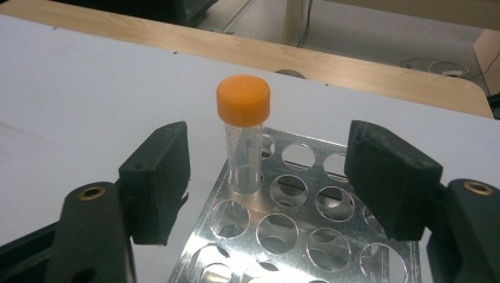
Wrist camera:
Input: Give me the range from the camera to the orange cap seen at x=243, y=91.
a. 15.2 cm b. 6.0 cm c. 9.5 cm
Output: c
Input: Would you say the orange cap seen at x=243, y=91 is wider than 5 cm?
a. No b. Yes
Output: a
